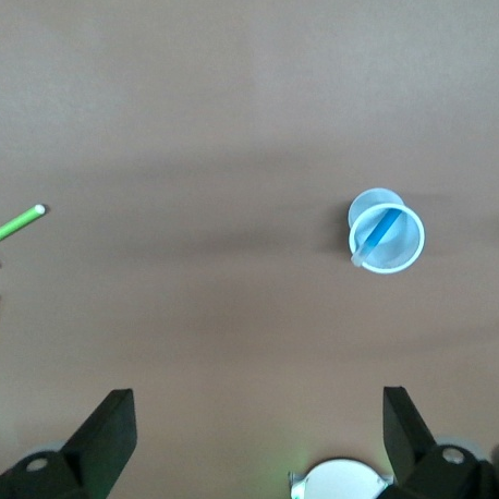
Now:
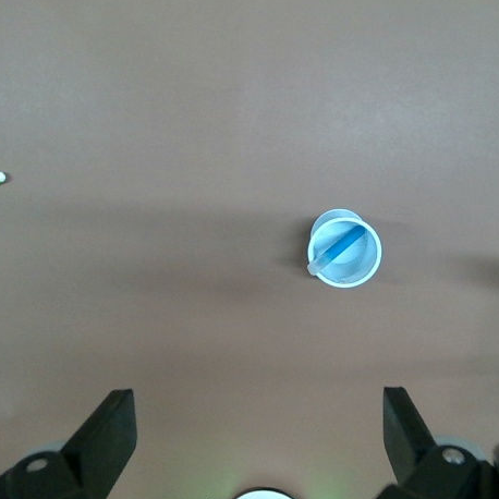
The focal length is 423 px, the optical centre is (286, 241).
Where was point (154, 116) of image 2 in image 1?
[173, 125]
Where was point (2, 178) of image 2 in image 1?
[42, 210]
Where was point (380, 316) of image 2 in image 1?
[429, 288]
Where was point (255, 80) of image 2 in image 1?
[268, 70]
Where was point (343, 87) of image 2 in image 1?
[361, 62]
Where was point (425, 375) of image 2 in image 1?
[481, 338]
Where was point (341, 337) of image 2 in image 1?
[392, 313]
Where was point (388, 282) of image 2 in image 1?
[433, 254]
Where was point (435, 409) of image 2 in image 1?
[495, 369]
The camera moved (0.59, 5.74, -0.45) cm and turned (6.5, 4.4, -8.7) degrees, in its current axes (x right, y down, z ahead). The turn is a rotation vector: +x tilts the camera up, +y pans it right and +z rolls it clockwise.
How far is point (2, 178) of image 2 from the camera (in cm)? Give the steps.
In image 1: (42, 210)
Lens distortion: small
Corrected for the turn = (42, 210) rotated by (-6.5, -4.4, 8.7) degrees = (3, 217)
Parallax in y = 217 − 178 = 39 px
Pixels from centre = 217 − 241 = -24 px
Depth = (focal length × move down − pixels from centre × move ahead) ÷ parallax = (423 × 5.74 − (-24) × (-0.45)) ÷ 39 = (2428.02 − 10.8) ÷ 39 = 2417.22 ÷ 39 = 62.0 cm
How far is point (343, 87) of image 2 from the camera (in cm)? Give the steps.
In image 1: (361, 62)
Lens distortion: small
Corrected for the turn = (361, 62) rotated by (-6.5, -4.4, 8.7) degrees = (347, 128)
Parallax in y = 128 − 87 = 41 px
Pixels from centre = 128 − 241 = -113 px
Depth = (focal length × move down − pixels from centre × move ahead) ÷ parallax = (423 × 5.74 − (-113) × (-0.45)) ÷ 41 = (2428.02 − 50.85) ÷ 41 = 2377.17 ÷ 41 = 58.0 cm
